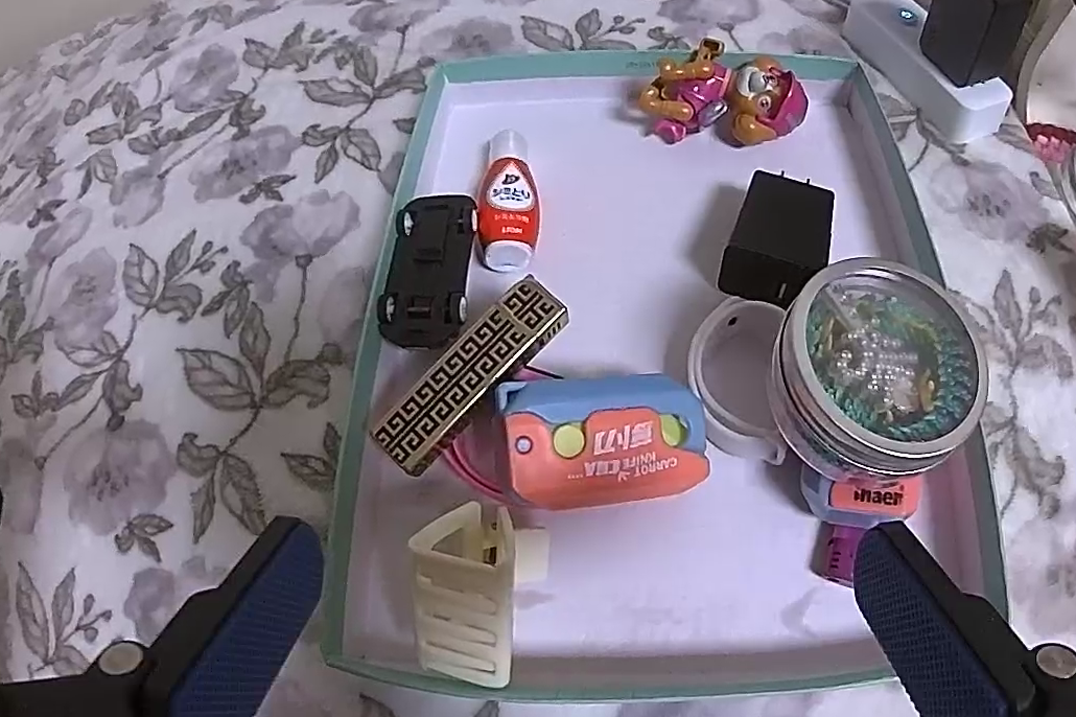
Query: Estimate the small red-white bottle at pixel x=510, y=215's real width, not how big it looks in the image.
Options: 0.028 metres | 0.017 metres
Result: 0.028 metres
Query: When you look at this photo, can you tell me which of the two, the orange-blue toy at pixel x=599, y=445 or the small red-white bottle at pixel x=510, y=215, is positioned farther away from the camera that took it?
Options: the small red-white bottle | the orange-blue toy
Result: the small red-white bottle
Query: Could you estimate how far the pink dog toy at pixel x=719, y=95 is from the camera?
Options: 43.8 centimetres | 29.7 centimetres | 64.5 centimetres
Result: 29.7 centimetres
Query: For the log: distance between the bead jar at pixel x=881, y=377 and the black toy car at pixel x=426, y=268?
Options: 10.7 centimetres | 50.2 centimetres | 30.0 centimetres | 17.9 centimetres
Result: 17.9 centimetres
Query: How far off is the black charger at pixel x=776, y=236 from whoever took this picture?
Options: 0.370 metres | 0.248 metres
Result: 0.248 metres
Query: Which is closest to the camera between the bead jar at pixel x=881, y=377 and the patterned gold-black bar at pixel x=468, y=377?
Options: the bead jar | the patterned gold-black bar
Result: the bead jar
